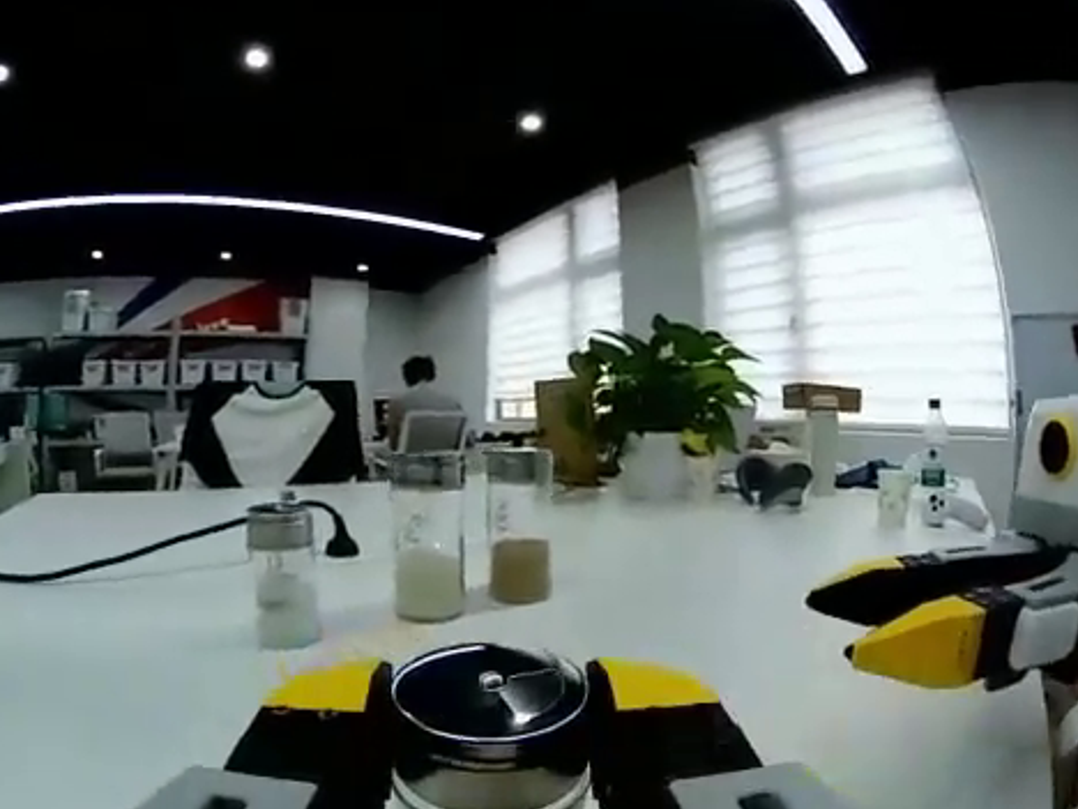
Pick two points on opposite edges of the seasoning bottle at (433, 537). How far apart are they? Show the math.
Actual size ≈ 4.8 cm
Edge pixels: (395, 537), (461, 537)
Apparent size = 461 - 395 = 66 px
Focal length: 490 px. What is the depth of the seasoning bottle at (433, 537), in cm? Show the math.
Distance from the camera = focal length * actual size / apparent size = 490 * 4.8 / 66 = 35.6 cm
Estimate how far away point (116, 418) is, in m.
3.30
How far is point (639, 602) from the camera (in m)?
0.38
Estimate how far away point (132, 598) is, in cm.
30.6
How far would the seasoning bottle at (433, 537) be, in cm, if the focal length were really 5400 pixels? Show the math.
Distance from the camera = focal length * actual size / apparent size = 5400 * 4.8 / 66 = 392.7 cm
